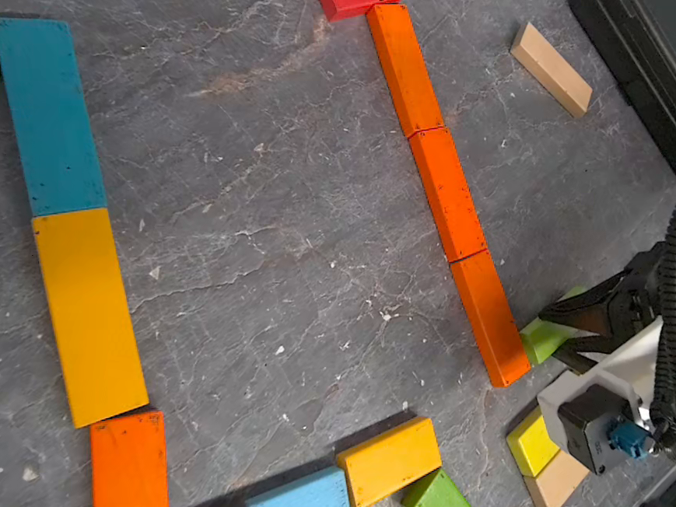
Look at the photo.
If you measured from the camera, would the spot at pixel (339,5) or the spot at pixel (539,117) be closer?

spot at pixel (339,5)

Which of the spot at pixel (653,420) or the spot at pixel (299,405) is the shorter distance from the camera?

spot at pixel (653,420)

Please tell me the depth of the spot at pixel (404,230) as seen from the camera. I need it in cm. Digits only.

35.6

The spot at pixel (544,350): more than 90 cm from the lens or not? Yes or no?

no

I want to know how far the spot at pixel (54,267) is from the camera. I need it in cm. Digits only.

26.2

